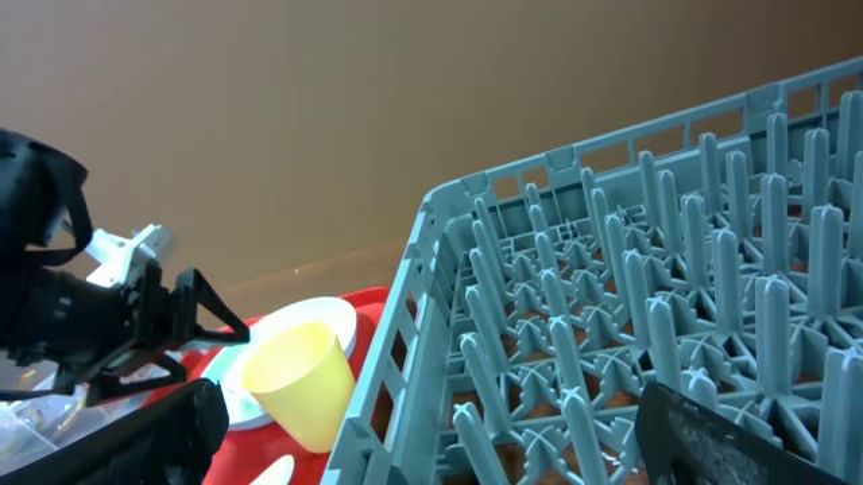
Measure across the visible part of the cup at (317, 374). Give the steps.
Physical size ≈ 6.8 cm
Edges: (272, 417), (343, 351)
Size in the image = √((343 - 272)² + (417 - 351)²) = 97 px
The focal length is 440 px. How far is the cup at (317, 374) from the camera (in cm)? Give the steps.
Distance from the camera = focal length × physical size / size in the image = 440 × 6.8 / 97 = 30.8 cm
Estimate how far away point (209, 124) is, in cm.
63.1
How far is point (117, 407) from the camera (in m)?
0.481
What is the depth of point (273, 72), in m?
0.584
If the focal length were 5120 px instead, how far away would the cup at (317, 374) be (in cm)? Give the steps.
Distance from the camera = focal length × physical size / size in the image = 5120 × 6.8 / 97 = 358.9 cm
